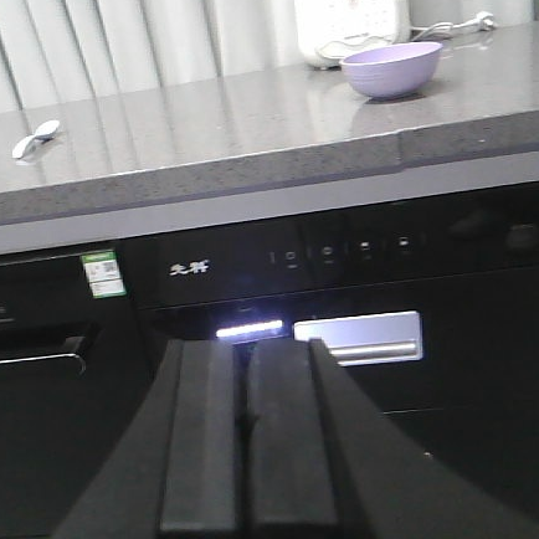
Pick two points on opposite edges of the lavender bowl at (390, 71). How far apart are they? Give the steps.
True span ≈ 11.7 cm
Endpoints: (347, 80), (437, 62)
Span in pixels = √((437 − 347)² + (80 − 62)²) = 92 px
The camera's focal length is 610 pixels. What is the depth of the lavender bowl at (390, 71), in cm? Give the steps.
Depth = focal length × true span ÷ span in pixels = 610 × 11.7 ÷ 92 = 77.6 cm
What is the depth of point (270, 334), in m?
0.820
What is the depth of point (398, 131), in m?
0.698
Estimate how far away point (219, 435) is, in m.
0.085
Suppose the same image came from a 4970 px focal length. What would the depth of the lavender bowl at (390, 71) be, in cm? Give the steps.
Depth = focal length × true span ÷ span in pixels = 4970 × 11.7 ÷ 92 = 632.1 cm
